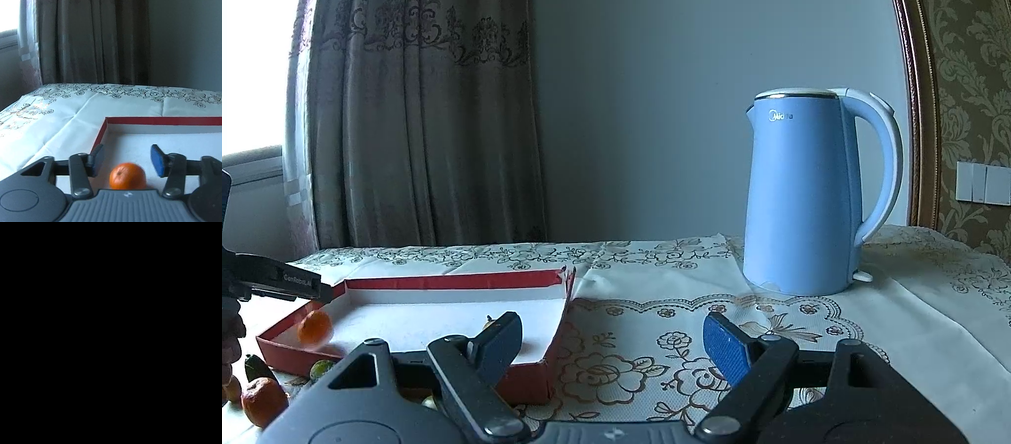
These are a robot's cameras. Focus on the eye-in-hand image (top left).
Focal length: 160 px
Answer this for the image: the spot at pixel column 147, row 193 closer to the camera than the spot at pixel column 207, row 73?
yes
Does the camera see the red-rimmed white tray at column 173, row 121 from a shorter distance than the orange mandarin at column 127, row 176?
no
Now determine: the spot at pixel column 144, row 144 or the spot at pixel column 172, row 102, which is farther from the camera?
spot at pixel column 172, row 102
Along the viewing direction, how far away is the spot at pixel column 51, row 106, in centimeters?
41.8
